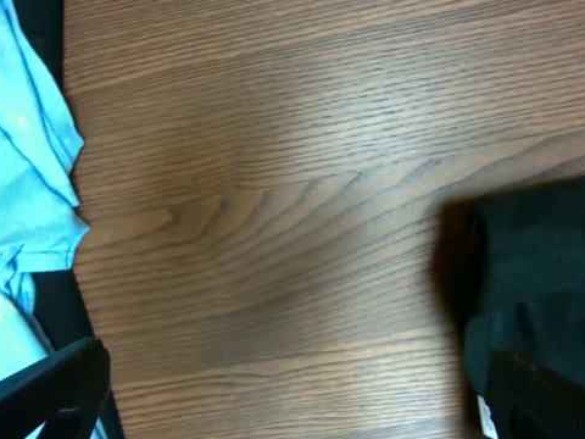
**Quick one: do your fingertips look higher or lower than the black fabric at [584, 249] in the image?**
lower

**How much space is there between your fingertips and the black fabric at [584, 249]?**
0.257m

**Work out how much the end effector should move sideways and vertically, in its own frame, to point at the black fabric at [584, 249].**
right by 0.192m, down by 0.062m

